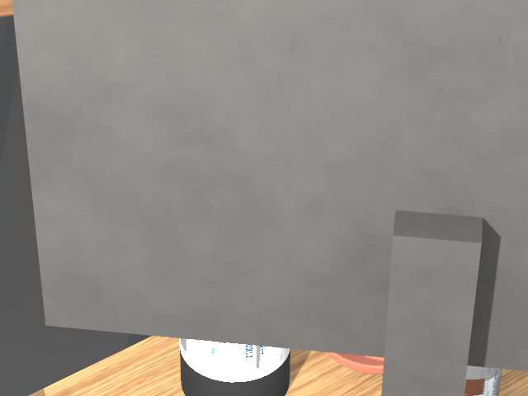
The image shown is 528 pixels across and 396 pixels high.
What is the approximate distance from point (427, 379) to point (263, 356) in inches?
7.56

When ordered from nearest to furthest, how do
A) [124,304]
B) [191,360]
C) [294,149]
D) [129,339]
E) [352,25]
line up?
[352,25] < [294,149] < [124,304] < [191,360] < [129,339]

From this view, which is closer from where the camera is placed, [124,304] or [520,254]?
[520,254]

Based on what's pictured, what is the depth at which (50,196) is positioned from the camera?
1.048 m

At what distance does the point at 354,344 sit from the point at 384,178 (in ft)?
0.473

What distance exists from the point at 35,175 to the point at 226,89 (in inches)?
5.85

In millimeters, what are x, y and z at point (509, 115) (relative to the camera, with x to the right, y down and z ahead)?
(148, -50, 963)

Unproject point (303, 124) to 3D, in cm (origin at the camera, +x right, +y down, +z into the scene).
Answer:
(2.4, -4.6, 98.7)

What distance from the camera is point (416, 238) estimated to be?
996 mm

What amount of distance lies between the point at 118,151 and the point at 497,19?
0.257 meters

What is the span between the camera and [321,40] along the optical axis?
948mm

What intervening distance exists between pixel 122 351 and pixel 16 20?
0.423 meters

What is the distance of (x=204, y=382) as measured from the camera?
1244 millimetres

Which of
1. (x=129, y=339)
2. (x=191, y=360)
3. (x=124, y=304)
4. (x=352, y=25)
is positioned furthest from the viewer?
(x=129, y=339)

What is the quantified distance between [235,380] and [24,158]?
137.4 centimetres

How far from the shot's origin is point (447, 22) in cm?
92.9

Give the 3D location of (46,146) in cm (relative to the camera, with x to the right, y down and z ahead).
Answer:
(-13.9, -3.3, 102.3)

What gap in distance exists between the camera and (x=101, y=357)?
218.4 centimetres

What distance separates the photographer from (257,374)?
1.234m

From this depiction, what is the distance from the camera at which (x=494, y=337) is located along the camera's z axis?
3.519ft

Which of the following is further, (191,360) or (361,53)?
(191,360)

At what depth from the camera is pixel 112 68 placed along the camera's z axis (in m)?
0.979

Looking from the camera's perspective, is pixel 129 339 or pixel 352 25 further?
pixel 129 339
